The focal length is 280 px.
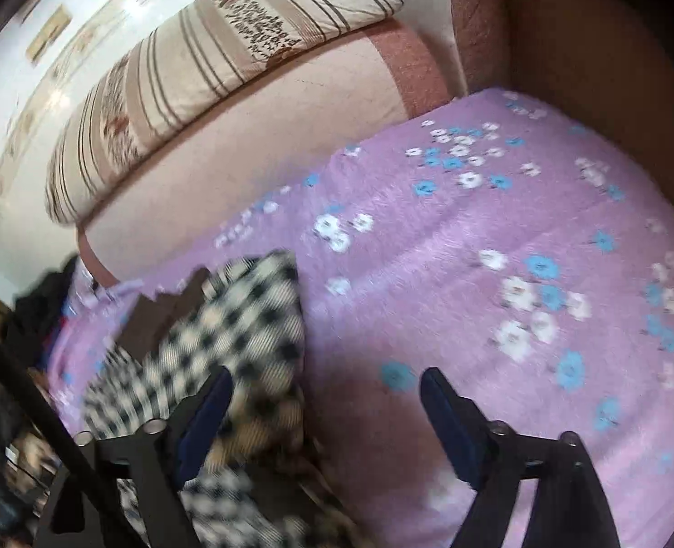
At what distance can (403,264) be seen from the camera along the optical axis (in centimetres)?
22.7

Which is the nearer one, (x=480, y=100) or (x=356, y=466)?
(x=356, y=466)

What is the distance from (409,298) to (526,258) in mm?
103

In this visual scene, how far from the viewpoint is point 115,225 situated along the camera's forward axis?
393 mm

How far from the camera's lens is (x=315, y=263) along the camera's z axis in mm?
271

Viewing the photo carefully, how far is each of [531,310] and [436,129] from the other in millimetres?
280

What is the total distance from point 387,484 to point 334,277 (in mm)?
176

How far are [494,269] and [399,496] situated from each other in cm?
17.5

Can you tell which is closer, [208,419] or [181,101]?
[208,419]

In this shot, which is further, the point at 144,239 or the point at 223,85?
the point at 144,239

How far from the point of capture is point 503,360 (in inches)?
6.03

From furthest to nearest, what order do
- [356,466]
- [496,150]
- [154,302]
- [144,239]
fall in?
[144,239], [154,302], [496,150], [356,466]

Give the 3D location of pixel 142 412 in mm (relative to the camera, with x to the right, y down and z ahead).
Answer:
(-216, 151, 223)

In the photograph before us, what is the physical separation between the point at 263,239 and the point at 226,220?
0.137 metres

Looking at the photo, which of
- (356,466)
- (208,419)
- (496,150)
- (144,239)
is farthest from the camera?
(144,239)

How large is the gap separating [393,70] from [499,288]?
14.49 inches

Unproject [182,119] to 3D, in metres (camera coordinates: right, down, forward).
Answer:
(-0.222, -0.233, 0.316)

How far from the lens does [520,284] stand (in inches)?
6.86

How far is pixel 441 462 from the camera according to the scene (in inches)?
5.22

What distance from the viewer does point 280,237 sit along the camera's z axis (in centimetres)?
32.0

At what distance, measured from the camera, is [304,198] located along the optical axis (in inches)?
13.61

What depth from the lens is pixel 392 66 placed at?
0.339m

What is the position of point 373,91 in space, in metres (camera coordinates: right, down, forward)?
(0.058, -0.281, 0.357)
